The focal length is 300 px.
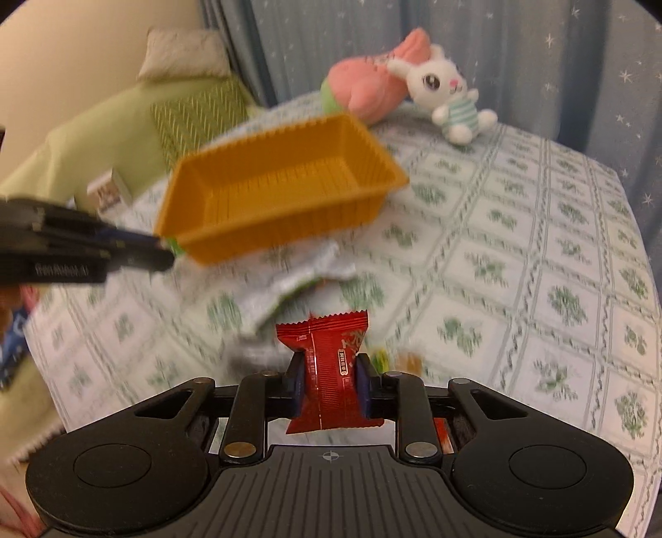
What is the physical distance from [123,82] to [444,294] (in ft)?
5.28

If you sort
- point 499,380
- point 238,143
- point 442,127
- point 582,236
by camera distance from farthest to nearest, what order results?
point 442,127, point 238,143, point 582,236, point 499,380

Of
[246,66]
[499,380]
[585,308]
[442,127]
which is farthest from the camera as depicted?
[246,66]

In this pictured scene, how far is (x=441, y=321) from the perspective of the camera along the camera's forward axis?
0.26m

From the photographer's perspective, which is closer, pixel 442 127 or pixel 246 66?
pixel 442 127

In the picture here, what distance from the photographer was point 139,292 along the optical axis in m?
0.33

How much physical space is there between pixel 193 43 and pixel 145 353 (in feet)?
4.77

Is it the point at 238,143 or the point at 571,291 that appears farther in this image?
the point at 238,143

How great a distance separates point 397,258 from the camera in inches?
12.27

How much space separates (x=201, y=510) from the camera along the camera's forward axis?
0.04 metres

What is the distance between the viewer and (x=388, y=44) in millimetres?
686

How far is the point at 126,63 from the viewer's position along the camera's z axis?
94.6 cm

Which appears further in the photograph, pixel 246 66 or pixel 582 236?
pixel 246 66

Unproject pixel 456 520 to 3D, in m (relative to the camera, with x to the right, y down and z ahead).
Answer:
(0.020, 0.038, 0.036)

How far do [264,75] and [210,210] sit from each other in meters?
1.19

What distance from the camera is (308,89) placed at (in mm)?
1073

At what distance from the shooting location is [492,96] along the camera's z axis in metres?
0.58

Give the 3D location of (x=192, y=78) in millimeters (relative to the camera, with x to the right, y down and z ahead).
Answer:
(-617, -929, 1050)

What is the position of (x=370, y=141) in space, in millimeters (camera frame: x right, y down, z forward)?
(49, -175, 346)

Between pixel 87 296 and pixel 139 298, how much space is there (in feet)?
0.36

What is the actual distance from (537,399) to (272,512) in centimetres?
24.6

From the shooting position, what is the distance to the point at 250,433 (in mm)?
63

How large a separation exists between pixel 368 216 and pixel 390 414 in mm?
273
